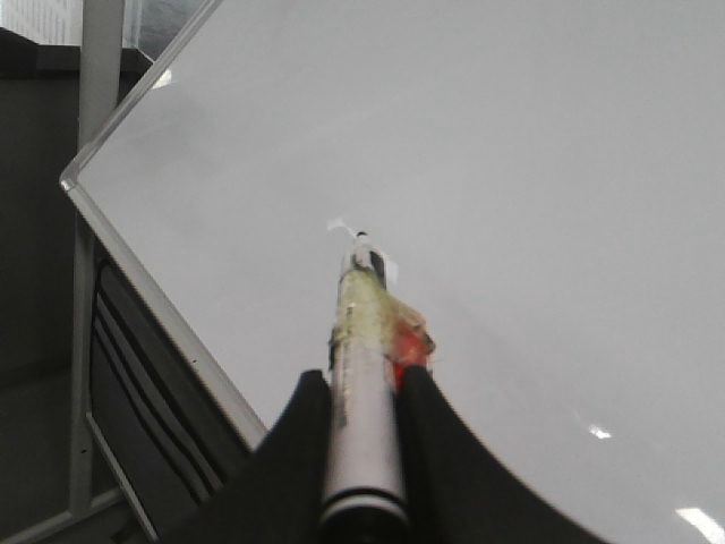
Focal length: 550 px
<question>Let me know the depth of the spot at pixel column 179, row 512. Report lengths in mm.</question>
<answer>Looks like 651 mm.</answer>
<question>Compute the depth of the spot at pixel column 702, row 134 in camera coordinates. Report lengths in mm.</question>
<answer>354 mm, roughly.</answer>
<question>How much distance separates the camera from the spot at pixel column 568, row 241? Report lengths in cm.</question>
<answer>Its depth is about 37.4 cm.</answer>
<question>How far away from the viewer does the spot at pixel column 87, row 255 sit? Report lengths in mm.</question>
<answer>Approximately 702 mm.</answer>
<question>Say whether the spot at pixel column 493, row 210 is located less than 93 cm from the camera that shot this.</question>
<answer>Yep.</answer>
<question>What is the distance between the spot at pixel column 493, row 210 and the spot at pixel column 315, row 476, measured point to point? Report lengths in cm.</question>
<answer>Around 34.6 cm.</answer>
